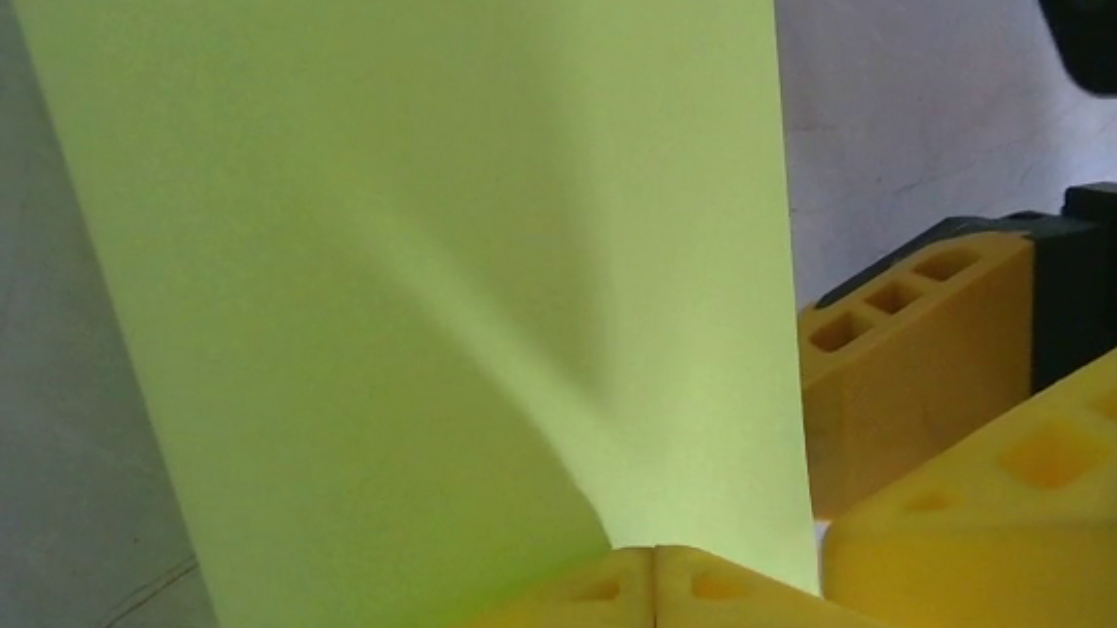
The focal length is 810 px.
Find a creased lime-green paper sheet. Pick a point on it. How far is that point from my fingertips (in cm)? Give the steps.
Where the fingertips would meet: pixel (653, 592), depth ≈ 9.3 cm
Creased lime-green paper sheet: pixel (407, 71), depth ≈ 8.0 cm
Forward = object depth − fingertip depth = 8.0 − 9.3 = -1.3 cm
Right of the fingertips ≈ -2.4 cm
Down from the fingertips ≈ -5.6 cm
Distance = √(forward² + right² + down²) = √((-1.3)² + (-2.4)² + (-5.6)²) = 6.2 cm
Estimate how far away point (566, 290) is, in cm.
9.3
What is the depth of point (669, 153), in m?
0.10
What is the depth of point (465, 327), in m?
0.09
